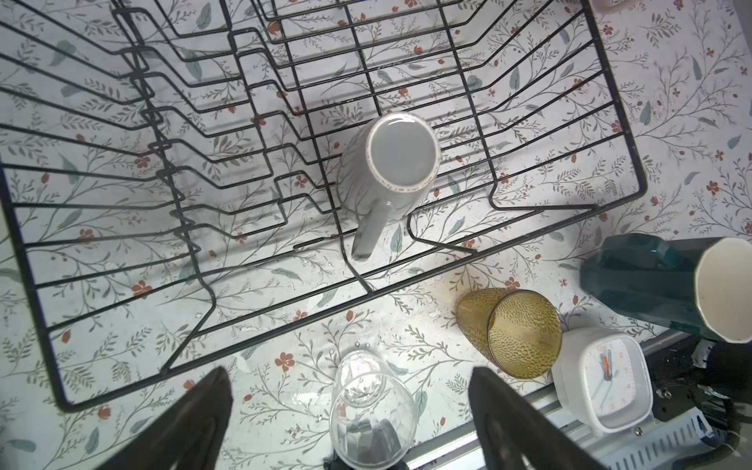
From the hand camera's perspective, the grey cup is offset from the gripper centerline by 52 millimetres up.
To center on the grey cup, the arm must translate right.
